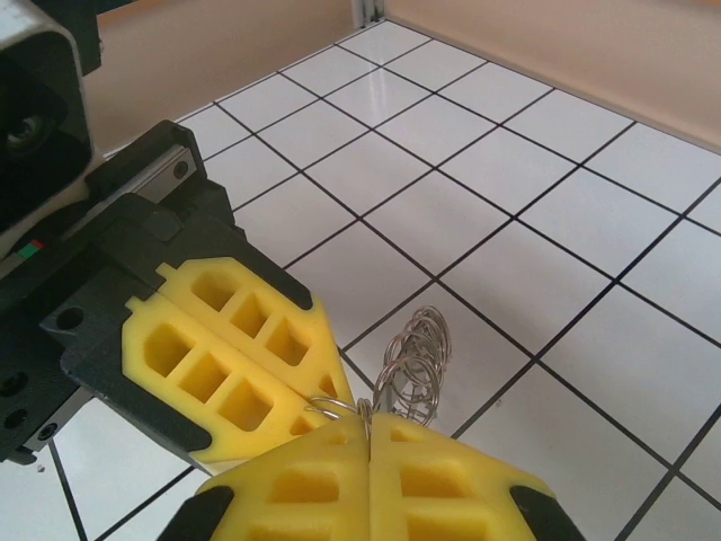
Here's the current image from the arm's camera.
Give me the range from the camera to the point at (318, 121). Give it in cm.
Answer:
52.9 cm.
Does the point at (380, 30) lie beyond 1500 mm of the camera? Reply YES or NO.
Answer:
NO.
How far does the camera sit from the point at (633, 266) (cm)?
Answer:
35.5 cm.
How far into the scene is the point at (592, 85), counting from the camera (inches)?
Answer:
20.3 in.
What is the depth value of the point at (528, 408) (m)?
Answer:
0.296 m.
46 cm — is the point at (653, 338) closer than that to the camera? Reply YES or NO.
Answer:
YES.
